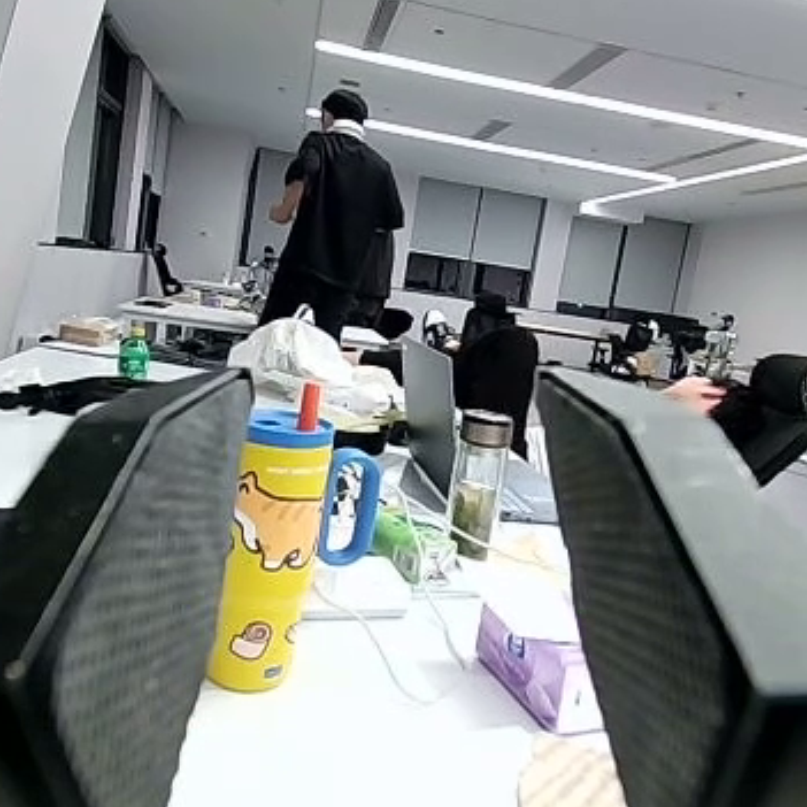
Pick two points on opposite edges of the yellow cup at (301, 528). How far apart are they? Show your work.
True size ≈ 20.9 cm
Edge pixels: (277, 685), (317, 426)
Size in pixels = √((317 - 277)² + (685 - 426)²) = 262 px
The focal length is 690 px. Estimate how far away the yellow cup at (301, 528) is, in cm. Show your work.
Distance from the camera = focal length · true size / size in pixels = 690 · 20.9 / 262 = 55.0 cm
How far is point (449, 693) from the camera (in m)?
0.581
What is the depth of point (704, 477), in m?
0.066
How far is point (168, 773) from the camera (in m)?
0.073
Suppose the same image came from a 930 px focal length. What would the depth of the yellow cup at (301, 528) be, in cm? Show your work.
Distance from the camera = focal length · true size / size in pixels = 930 · 20.9 / 262 = 74.2 cm
